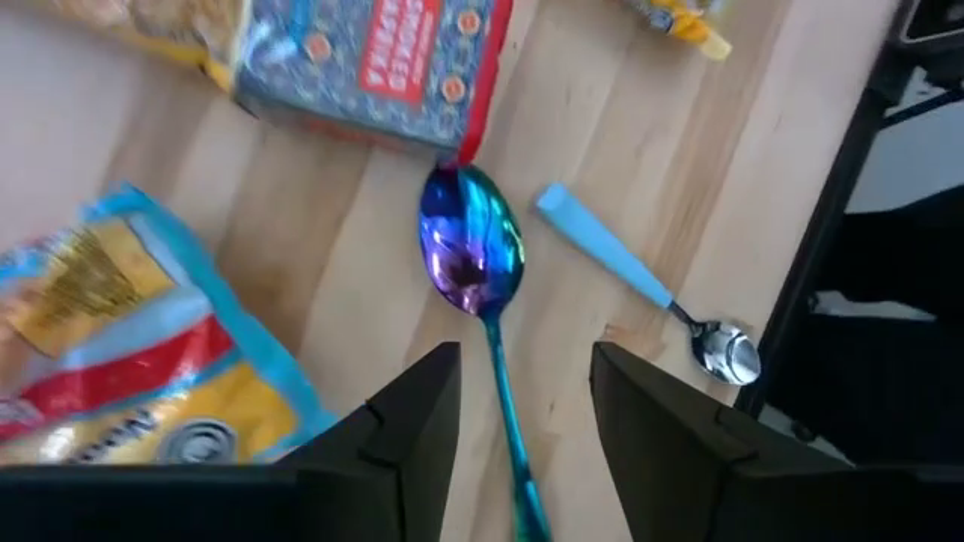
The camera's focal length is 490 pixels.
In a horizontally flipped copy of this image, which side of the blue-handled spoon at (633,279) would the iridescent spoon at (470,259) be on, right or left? Right.
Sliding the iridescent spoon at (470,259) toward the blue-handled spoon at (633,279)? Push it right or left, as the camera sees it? Right.
